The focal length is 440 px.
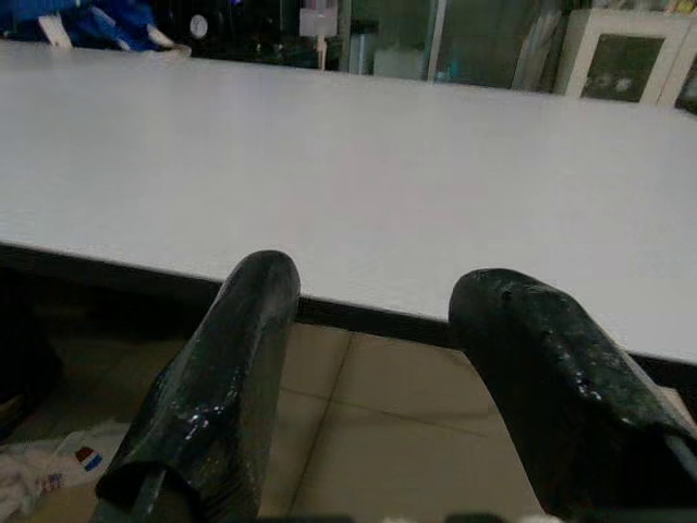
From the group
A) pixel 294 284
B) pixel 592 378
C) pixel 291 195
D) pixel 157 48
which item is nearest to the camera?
pixel 592 378

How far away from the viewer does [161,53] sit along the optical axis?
3.119ft

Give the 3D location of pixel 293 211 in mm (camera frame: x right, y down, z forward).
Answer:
(-40, -32, 321)

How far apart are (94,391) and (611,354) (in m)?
1.071

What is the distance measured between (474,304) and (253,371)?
49 mm

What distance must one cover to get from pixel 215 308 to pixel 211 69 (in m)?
0.883

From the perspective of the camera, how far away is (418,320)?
9.28 inches

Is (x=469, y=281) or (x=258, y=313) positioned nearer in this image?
(x=258, y=313)

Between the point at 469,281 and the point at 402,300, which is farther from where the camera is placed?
the point at 402,300

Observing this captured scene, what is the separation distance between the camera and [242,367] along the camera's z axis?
0.062 meters

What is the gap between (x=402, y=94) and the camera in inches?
30.11

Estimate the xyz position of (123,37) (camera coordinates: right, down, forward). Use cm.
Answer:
(-49.6, -48.3, 97.1)

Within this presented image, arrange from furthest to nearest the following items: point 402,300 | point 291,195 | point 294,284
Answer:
point 291,195 → point 402,300 → point 294,284

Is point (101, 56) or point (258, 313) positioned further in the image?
point (101, 56)

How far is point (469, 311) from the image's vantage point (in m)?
0.094

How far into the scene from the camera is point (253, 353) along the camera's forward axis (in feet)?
0.212

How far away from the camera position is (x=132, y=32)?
975 mm

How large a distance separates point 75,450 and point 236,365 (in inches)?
37.66

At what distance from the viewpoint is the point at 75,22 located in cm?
95.8

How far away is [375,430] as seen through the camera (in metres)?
0.909

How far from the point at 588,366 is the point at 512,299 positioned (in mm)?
18

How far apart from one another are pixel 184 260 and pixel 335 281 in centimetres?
9.0

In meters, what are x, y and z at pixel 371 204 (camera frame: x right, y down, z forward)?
(0.018, -0.041, 0.344)
